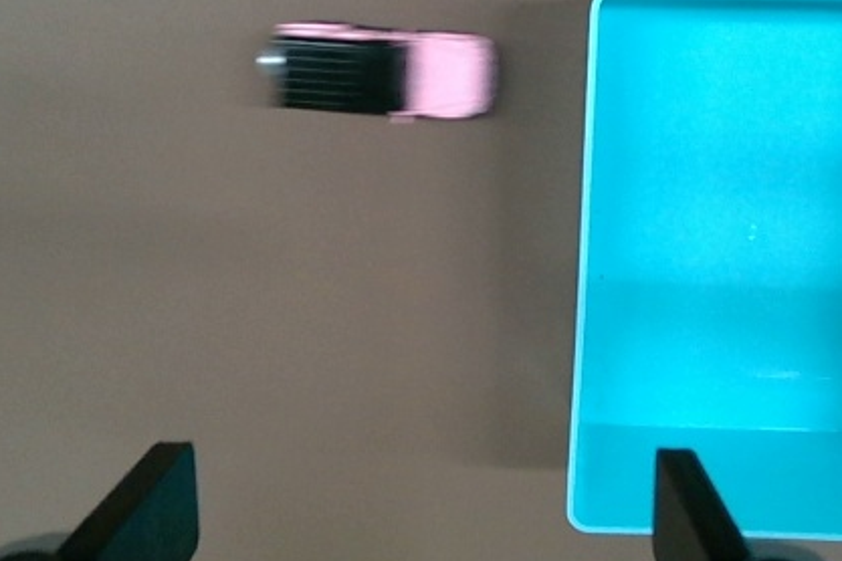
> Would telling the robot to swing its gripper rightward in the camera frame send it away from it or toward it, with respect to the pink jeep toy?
away from it
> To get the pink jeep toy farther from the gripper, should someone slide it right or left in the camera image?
left
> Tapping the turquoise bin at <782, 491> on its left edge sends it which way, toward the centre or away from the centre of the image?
away from the centre
